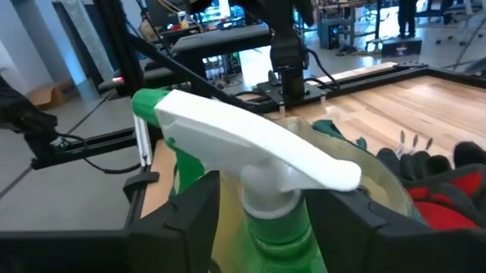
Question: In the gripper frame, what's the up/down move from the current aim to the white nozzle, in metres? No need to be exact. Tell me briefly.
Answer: 0.02 m up.

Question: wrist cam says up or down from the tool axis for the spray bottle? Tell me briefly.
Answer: The gripper should go up.

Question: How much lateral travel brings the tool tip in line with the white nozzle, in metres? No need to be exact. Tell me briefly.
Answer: 0.01 m left.

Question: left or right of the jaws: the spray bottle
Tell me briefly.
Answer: I'm going with left.

